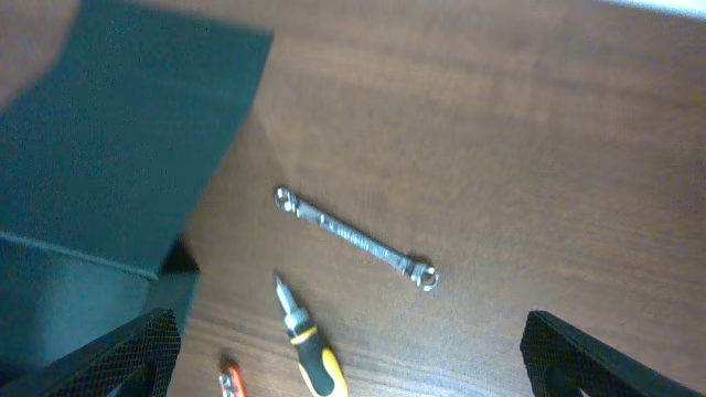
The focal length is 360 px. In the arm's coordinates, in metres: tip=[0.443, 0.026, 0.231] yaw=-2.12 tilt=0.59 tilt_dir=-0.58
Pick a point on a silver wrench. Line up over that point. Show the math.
Silver wrench: at (423, 274)
Spot straight below the gripper: (345, 276)
Gap right in the picture ≈ 0.071 m
Gap up in the picture ≈ 0.003 m
Picture right, in the arm's axes = (cos(yaw), sin(yaw)) = (cos(-2.12), sin(-2.12)) = (-0.522, -0.853)
Picture up, in the arm's axes = (-sin(yaw), cos(yaw)) = (0.853, -0.522)
Move = gap right × picture right + gap up × picture up = 0.071 × (-0.522, -0.853) + 0.003 × (0.853, -0.522) = (-0.035, -0.062) m
New position = tip + move = (0.443, 0.026) + (-0.035, -0.062) = (0.408, -0.036) m
Length of the move = √((-0.035)² + (-0.062)²) = 0.071 m
Lined up to begin with (within 0.02 m)? 0.071 ≥ 0.02, so no
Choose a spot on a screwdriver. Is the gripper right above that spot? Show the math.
Screwdriver: at (320, 367)
Spot straight below the gripper: (345, 276)
Gap right in the picture ≈ -0.020 m
Gap up in the picture ≈ -0.072 m
Picture right, in the arm's axes = (cos(yaw), sin(yaw)) = (cos(-2.12), sin(-2.12)) = (-0.522, -0.853)
Picture up, in the arm's axes = (-sin(yaw), cos(yaw)) = (0.853, -0.522)
Move = gap right × picture right + gap up × picture up = -0.020 × (-0.522, -0.853) + (-0.072) × (0.853, -0.522) = (-0.051, 0.055) m
New position = tip + move = (0.443, 0.026) + (-0.051, 0.055) = (0.392, 0.081) m
Length of the move = √((-0.051)² + 0.055²) = 0.075 m
Lined up (within 0.02 m)? 0.075 ≥ 0.02, so no
